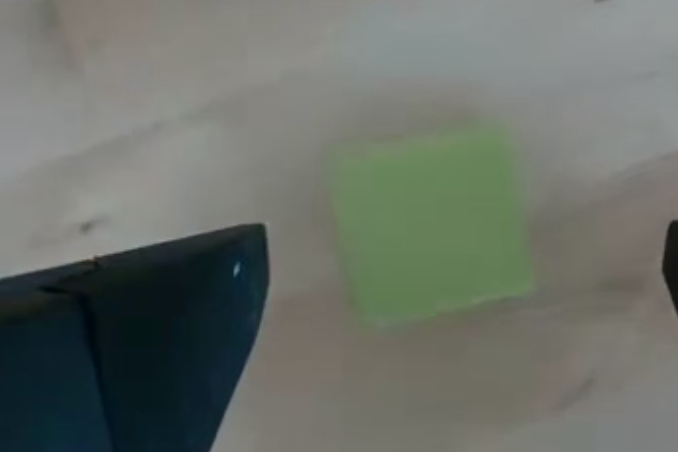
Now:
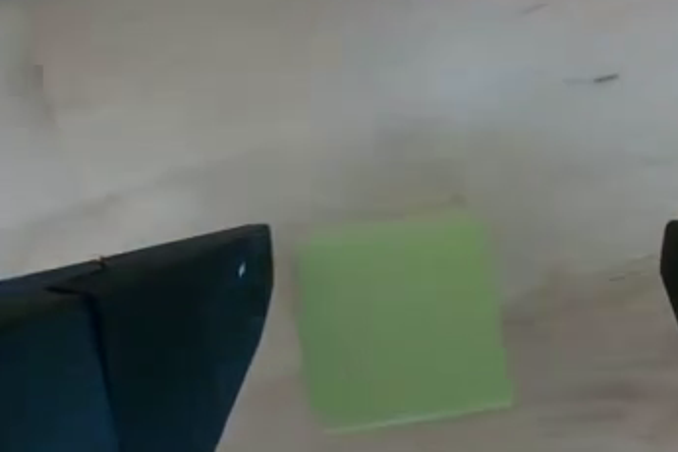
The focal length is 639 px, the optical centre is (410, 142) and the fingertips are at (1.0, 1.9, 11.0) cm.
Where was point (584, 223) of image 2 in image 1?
[591, 132]
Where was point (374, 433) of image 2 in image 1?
[405, 327]
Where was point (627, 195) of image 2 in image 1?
[629, 104]
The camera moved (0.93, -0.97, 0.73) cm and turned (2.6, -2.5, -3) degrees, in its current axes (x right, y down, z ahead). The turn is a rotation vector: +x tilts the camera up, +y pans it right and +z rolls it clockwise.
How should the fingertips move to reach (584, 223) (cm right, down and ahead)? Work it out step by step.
Same point in image 1: (591, 132)
Lens distortion: small
With the camera's turn undone = (591, 132) rotated by (-2.6, 2.5, 3) degrees = (621, 171)
Disparity in y = 171 − 223 = -52 px
Pixels from centre = 171 − 142 = 29 px
Depth = (focal length × move down − pixels from centre × move ahead) ÷ disparity = (639 × (-0.97) − 29 × 0.73) ÷ (-52) = (-619.83 − 21.17) ÷ (-52) = -641 ÷ (-52) = 12.3 cm
Right of the camera = (x − centre x) × depth ÷ focal length = (584 − 410) × 12.3 ÷ 639 = 3.3 cm
Down from the camera = (y − centre y) × depth ÷ focal length = (223 − 142) × 12.3 ÷ 639 = 1.6 cm
From the fingertips = (right, down, depth) − fingertips = (3.3, 1.6, 12.3) − (1.0, 1.9, 11.0) = (2.3, -0.3, 1.3) cm
Would the fingertips close on that exact spot? maybe
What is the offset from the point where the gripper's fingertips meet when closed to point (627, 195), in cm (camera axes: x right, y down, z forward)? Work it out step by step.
Same point in image 1: (629, 104)
Lens distortion: small
With the camera's turn undone = (629, 104) rotated by (-2.6, 2.5, 3) degrees = (661, 145)
Disparity in y = 145 − 195 = -50 px
Pixels from centre = 145 − 142 = 3 px
Depth = (focal length × move down − pixels from centre × move ahead) ÷ disparity = (639 × (-0.97) − 3 × 0.73) ÷ (-50) = (-619.83 − 2.19) ÷ (-50) = -622.02 ÷ (-50) = 12.4 cm
Right of the camera = (x − centre x) × depth ÷ focal length = (627 − 410) × 12.4 ÷ 639 = 4.2 cm
Down from the camera = (y − centre y) × depth ÷ focal length = (195 − 142) × 12.4 ÷ 639 = 1.0 cm
From the fingertips = (right, down, depth) − fingertips = (4.2, 1.0, 12.4) − (1.0, 1.9, 11.0) = (3.2, -0.9, 1.4) cm
Would the fingertips close on that exact spot? no
